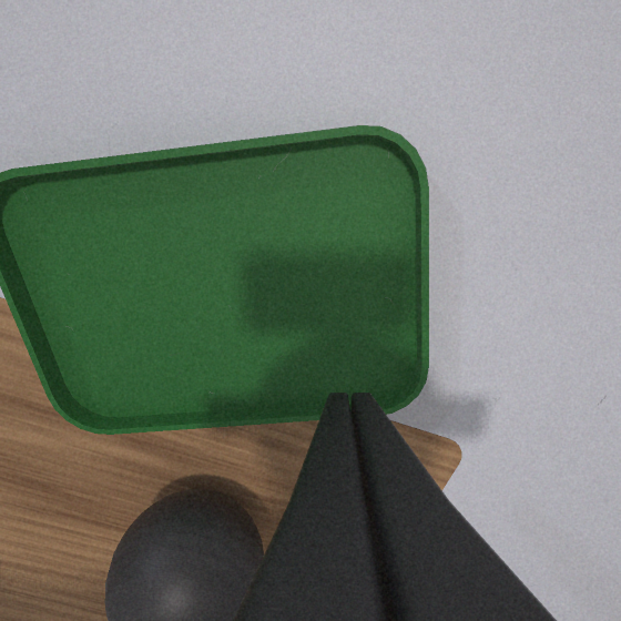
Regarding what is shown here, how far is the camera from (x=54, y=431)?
0.19 metres

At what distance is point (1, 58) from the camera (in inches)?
5.12

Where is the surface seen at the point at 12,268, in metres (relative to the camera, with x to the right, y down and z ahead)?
(-0.117, -0.016, 0.151)

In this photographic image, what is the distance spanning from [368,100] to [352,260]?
0.180 ft

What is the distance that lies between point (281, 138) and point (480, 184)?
74 millimetres

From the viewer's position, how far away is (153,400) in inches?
6.90

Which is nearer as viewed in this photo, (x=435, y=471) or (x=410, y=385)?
(x=410, y=385)

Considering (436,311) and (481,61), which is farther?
(436,311)

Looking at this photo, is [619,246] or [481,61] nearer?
[481,61]

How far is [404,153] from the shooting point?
0.13 meters

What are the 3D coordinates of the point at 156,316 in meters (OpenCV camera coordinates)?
(-0.064, 0.003, 0.160)

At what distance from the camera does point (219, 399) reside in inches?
6.84

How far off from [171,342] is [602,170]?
17.7cm

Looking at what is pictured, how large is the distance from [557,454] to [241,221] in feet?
0.59

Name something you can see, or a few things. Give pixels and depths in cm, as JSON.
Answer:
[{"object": "tray", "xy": [222, 280], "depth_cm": 15.3}, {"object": "ball", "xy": [184, 560], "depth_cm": 14.6}]

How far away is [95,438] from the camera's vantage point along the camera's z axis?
0.618ft

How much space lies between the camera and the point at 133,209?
0.14m

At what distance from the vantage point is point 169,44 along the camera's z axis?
5.00 inches
